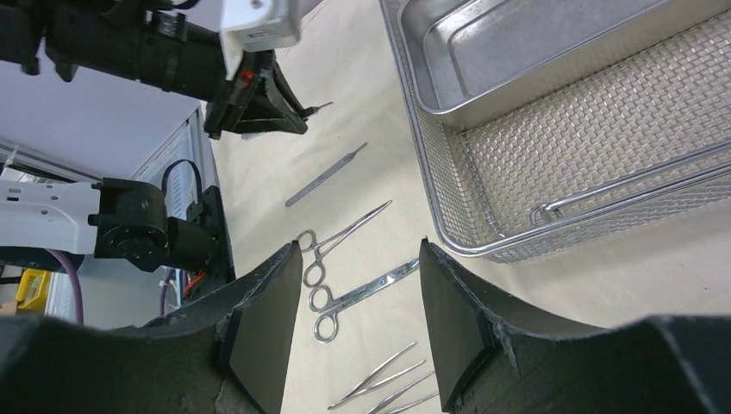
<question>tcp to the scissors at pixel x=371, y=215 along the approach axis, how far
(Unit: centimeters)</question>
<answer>14.7</answer>
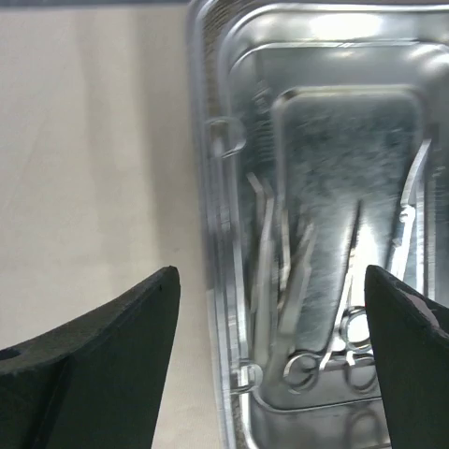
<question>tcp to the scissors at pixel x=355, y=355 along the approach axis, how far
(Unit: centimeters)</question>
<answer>2.2</answer>
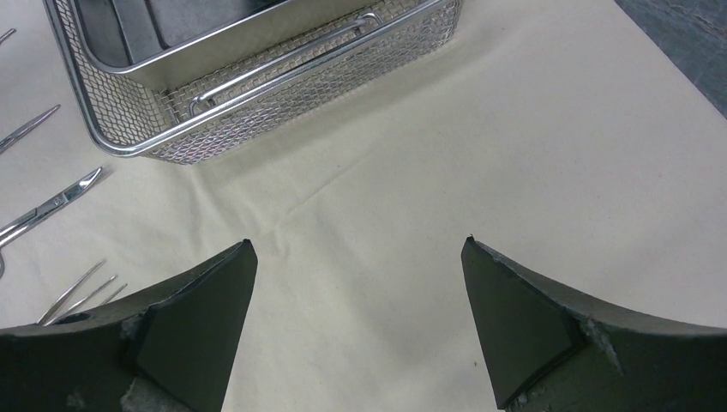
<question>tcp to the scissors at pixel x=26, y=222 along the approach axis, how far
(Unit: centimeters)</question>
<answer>9.0</answer>
